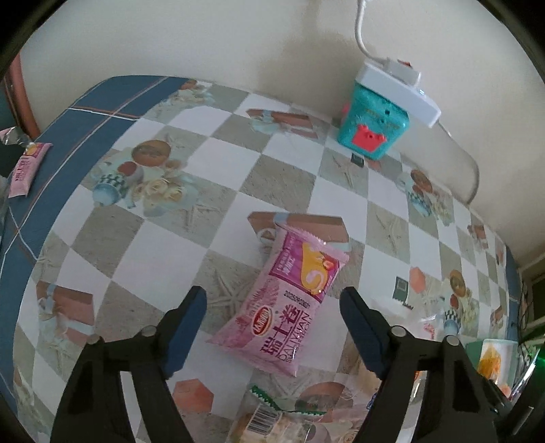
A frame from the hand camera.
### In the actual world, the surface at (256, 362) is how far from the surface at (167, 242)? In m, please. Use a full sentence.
distance from the surface at (256, 362) to the surface at (167, 242) is roughly 0.116m

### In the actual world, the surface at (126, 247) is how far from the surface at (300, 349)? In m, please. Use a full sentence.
distance from the surface at (126, 247) to the surface at (300, 349) is roughly 0.164m

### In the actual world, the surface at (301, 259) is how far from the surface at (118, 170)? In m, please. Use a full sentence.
distance from the surface at (301, 259) to the surface at (118, 170) is roughly 0.211m

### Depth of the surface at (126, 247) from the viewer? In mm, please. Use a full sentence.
The surface at (126, 247) lies at roughly 148mm from the camera.

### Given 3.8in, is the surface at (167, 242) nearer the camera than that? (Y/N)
N

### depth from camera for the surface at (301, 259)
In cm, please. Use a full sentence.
In this image, the depth of the surface at (301, 259) is roughly 13.5cm.

